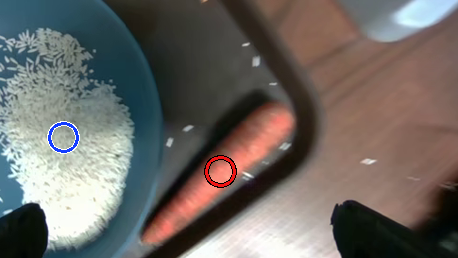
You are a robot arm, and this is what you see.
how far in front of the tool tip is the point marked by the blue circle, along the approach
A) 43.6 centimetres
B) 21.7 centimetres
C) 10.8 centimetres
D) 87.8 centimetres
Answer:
C
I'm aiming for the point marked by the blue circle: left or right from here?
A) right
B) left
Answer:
B
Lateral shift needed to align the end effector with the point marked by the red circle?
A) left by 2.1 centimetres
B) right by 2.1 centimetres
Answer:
B
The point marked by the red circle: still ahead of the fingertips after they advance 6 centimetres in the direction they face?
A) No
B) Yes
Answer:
B
